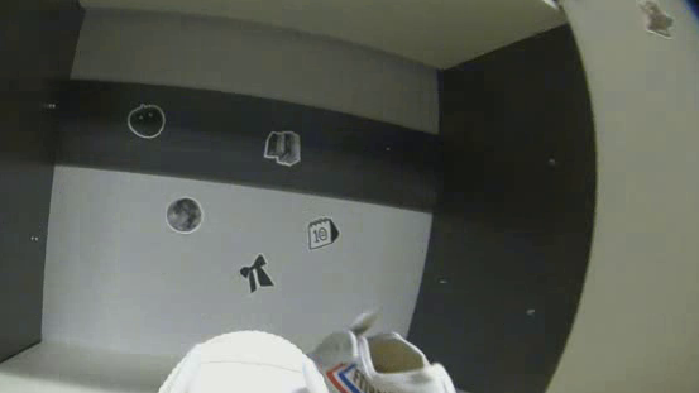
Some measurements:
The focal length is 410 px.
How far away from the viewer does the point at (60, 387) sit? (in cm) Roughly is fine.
roughly 20 centimeters
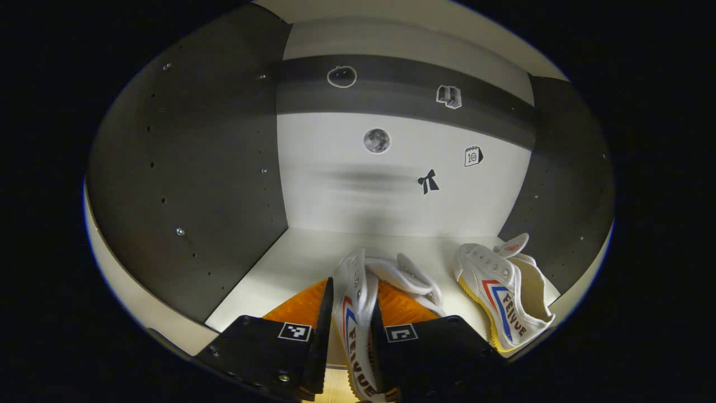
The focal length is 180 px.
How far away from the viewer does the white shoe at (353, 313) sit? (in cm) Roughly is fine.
roughly 10 centimeters
